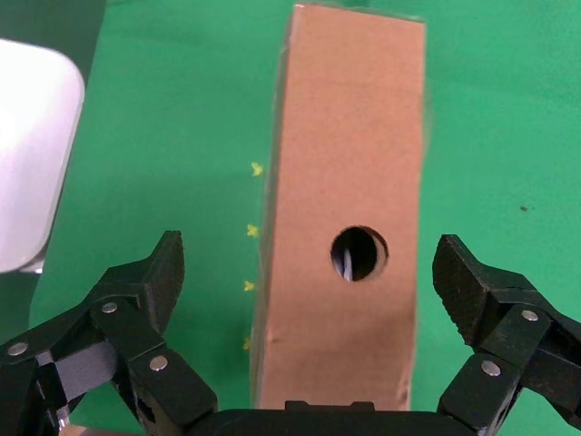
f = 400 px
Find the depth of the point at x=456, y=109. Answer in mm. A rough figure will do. 388
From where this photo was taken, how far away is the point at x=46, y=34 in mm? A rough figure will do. 461
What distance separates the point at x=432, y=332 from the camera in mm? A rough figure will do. 358
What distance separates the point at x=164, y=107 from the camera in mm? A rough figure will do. 377
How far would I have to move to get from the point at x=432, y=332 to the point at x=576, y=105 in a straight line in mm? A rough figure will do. 266
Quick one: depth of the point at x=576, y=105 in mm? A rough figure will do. 391
